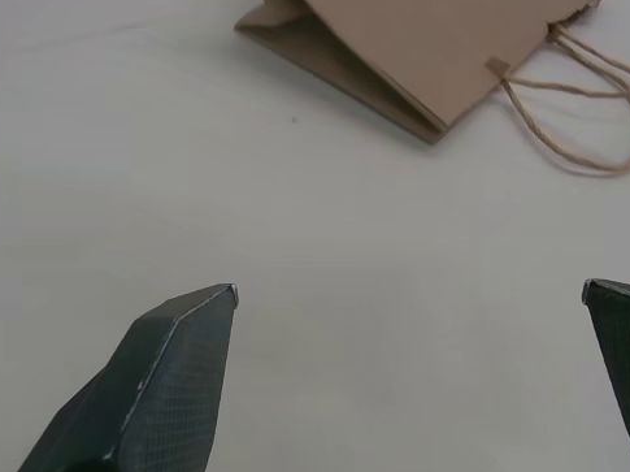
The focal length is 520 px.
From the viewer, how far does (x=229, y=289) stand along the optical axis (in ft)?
0.320

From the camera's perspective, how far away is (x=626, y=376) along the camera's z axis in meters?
0.081

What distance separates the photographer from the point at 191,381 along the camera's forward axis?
0.075m

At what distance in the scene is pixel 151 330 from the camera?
72 mm

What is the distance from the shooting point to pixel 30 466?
57mm

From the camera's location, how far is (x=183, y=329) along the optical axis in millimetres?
74
